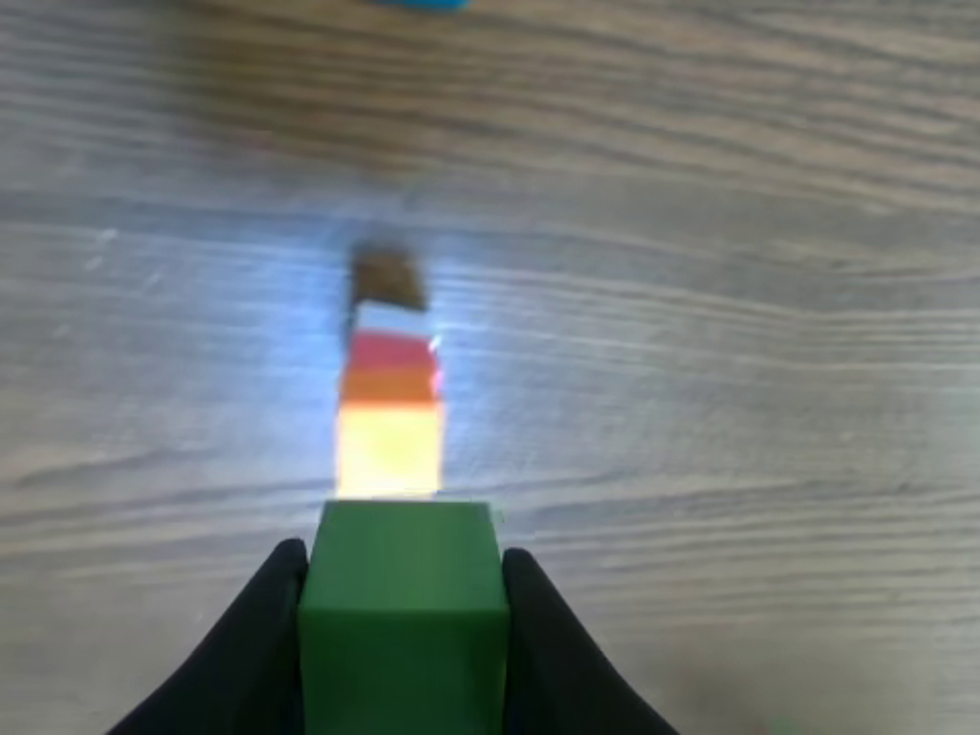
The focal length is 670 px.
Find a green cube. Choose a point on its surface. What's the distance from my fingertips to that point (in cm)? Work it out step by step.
Where the fingertips would meet: pixel (403, 580), depth ≈ 9.9 cm
Green cube: pixel (401, 603), depth ≈ 7.8 cm
Ahead = object depth - fingertip depth = 7.8 - 9.9 = -2.1 cm
Right of the fingertips ≈ 0.0 cm
Down from the fingertips ≈ -0.4 cm
Straight-line distance = sqrt(ahead^2 + right^2 + down^2) = sqrt((-2.1)^2 + 0.0^2 + (-0.4)^2) = 2.1 cm
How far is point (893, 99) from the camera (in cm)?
22.3
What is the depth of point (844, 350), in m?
0.252
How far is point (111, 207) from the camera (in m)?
0.215
